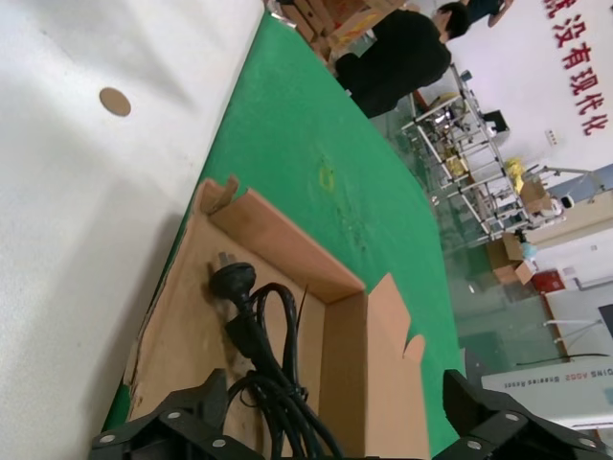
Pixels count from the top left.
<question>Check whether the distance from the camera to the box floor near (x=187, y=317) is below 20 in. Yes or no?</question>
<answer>Yes</answer>
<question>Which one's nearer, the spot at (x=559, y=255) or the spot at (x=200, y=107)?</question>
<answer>The spot at (x=200, y=107)</answer>
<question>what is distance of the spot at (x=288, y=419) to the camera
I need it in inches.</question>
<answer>9.8 in</answer>
